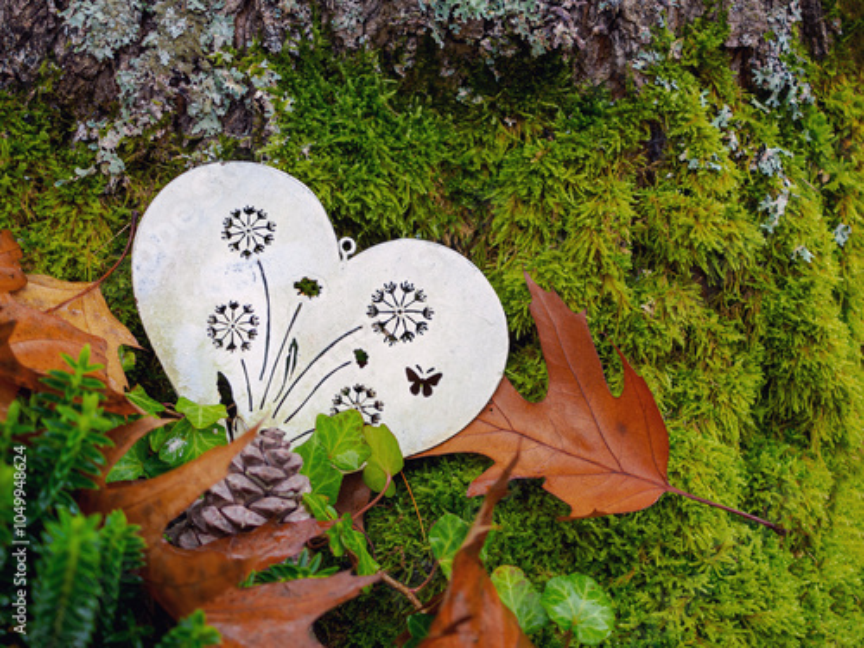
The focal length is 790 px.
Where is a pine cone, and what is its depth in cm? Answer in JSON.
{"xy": [247, 495], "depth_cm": 22.3}
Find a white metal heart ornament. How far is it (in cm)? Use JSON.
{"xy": [311, 311], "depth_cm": 26.9}
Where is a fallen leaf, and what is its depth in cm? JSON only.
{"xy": [574, 425], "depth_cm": 25.1}
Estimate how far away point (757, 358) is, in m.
0.288
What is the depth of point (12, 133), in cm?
27.4
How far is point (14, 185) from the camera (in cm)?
27.5
